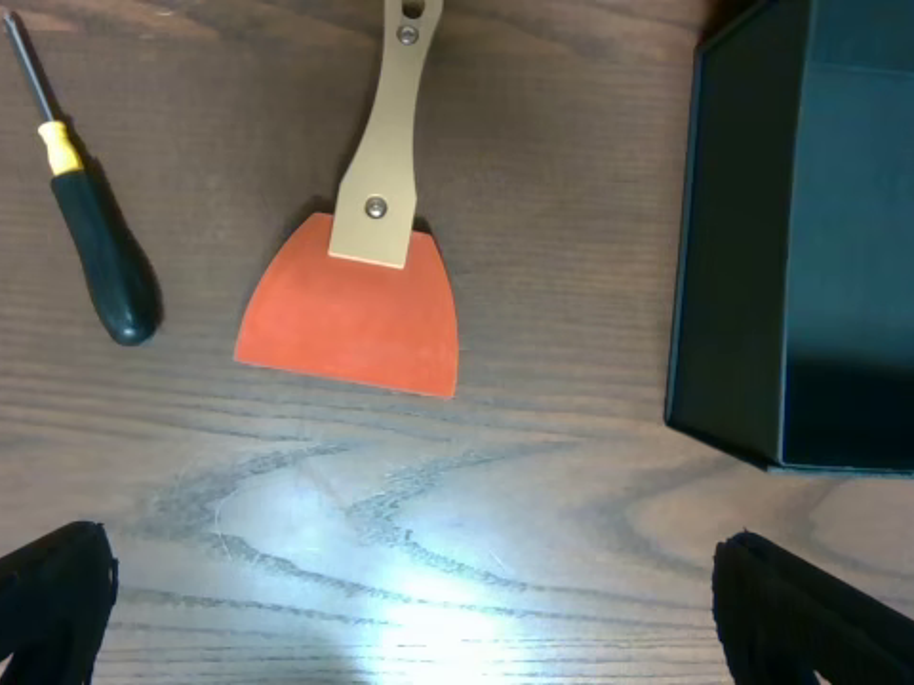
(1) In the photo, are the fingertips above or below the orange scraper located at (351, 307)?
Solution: Below
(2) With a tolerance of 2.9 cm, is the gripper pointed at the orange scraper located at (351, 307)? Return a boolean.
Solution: False
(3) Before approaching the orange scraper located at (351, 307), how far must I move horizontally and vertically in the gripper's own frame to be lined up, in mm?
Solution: Left 29 mm; down 32 mm
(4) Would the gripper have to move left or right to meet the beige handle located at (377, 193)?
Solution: Left
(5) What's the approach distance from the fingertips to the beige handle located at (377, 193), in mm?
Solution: Approximately 197 mm
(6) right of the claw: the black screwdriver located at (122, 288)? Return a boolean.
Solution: False
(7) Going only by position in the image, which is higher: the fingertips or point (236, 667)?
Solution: The fingertips
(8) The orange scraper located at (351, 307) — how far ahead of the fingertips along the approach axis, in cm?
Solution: Approximately 18 cm
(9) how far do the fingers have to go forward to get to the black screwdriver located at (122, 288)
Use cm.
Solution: Approximately 17 cm
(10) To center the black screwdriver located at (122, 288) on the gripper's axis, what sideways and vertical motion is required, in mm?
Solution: Left 123 mm; down 20 mm
